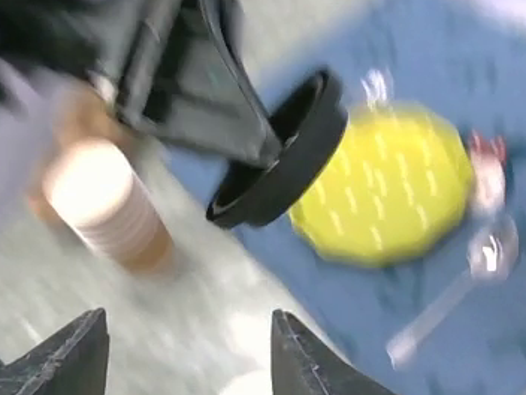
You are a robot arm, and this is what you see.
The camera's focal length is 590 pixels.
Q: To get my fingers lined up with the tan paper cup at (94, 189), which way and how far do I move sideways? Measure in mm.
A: 108 left
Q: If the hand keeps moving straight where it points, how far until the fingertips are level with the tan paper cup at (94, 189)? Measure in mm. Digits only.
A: 337
